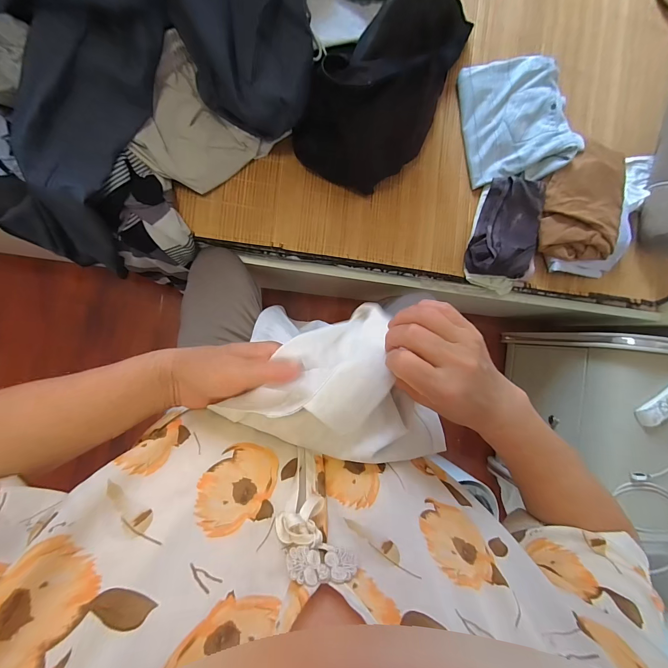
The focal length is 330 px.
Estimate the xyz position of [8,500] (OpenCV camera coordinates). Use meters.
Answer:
(-0.223, 0.114, 0.227)

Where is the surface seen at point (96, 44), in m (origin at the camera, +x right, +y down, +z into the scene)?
(-0.333, -0.405, 0.462)

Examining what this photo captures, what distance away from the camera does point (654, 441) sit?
0.756 meters

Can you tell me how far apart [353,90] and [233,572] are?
636mm

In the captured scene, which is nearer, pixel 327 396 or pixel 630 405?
pixel 327 396

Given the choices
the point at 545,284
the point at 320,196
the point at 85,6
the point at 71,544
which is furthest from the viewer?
the point at 545,284

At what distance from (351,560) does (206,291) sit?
0.485 metres

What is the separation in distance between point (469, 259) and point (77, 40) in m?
0.728

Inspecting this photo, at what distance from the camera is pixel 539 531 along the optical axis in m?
0.307

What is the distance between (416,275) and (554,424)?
578 millimetres

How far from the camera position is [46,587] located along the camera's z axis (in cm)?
17.0

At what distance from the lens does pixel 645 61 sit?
2.556ft

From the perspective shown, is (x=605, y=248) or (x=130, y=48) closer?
(x=130, y=48)

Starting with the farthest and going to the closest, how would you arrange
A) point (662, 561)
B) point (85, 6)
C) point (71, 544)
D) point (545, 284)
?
point (662, 561), point (545, 284), point (85, 6), point (71, 544)

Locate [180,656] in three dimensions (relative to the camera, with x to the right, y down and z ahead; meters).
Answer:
(-0.075, 0.158, 0.161)

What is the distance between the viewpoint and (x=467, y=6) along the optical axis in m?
0.718

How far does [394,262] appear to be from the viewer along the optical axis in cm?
68.6

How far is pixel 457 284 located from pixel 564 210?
258 millimetres

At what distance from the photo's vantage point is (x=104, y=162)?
521 mm

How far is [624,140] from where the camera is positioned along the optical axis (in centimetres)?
78.6

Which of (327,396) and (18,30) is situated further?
(18,30)

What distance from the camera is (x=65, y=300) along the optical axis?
0.943m

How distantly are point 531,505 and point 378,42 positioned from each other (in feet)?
2.297
